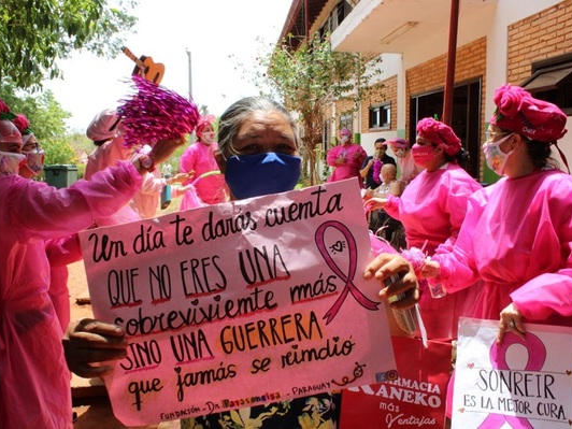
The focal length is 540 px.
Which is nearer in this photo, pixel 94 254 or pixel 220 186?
pixel 94 254

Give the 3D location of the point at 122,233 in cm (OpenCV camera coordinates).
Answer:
(-45, 5, 145)

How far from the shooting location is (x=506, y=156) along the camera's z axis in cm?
270

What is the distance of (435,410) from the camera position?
275 cm

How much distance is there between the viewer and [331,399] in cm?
166

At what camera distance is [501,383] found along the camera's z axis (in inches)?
86.9

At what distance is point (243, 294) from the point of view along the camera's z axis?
1.48m

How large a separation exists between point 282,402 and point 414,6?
8089 mm

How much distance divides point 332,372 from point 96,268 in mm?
707

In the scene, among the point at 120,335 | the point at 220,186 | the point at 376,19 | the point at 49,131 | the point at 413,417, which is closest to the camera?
the point at 120,335

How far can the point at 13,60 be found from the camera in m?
5.09

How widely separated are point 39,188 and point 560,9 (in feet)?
20.8

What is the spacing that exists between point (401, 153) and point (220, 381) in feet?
24.5

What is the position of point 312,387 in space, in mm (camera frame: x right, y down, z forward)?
(73, 480, 1490)

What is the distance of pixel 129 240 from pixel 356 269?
2.05ft

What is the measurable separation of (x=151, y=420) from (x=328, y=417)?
529mm

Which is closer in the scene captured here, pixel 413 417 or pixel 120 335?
pixel 120 335

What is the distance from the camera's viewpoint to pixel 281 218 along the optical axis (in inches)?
59.3

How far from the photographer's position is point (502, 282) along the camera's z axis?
8.53 feet

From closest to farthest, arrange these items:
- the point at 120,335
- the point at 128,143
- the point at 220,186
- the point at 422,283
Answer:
the point at 120,335 < the point at 128,143 < the point at 220,186 < the point at 422,283

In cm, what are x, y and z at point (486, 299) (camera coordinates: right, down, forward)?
(101, 43, 272)

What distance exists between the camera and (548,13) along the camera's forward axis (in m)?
6.63

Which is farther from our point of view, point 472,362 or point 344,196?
point 472,362
